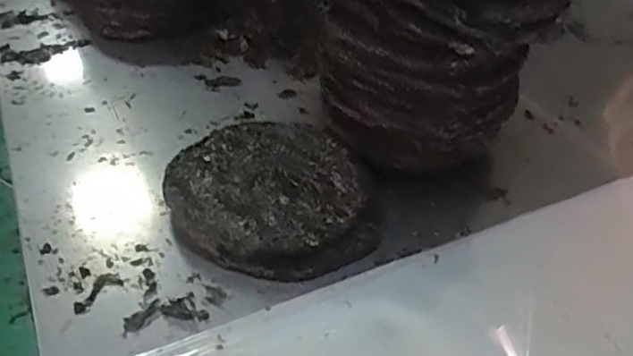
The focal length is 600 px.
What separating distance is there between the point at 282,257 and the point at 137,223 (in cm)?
15.4

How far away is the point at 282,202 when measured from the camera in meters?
0.58

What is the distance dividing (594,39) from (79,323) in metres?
0.96

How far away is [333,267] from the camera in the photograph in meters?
0.54

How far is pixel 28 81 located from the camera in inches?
30.24

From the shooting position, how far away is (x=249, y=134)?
26.09 inches

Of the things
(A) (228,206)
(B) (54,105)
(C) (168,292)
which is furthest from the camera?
(B) (54,105)

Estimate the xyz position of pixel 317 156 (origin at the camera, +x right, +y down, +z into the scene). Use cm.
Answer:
(0.1, -2.3, 63.9)

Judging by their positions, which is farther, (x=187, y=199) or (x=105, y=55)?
(x=105, y=55)

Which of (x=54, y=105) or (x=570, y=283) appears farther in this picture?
(x=54, y=105)

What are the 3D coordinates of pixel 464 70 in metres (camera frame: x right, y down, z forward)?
(0.135, -0.098, 0.543)

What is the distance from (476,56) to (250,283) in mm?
284

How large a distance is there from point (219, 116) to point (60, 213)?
0.762ft

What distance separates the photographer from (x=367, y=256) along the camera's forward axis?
55.9 centimetres

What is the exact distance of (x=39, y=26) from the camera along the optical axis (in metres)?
0.88

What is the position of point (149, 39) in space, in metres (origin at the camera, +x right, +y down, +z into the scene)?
(-0.246, -0.204, 0.878)

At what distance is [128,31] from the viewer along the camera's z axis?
33.65 inches

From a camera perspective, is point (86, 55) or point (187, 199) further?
point (86, 55)

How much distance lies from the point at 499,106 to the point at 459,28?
14.8 cm

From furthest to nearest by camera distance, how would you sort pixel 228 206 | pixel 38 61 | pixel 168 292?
pixel 38 61, pixel 228 206, pixel 168 292

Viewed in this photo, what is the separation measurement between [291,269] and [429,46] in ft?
0.76

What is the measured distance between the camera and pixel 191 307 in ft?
1.65

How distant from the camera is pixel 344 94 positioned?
0.65m
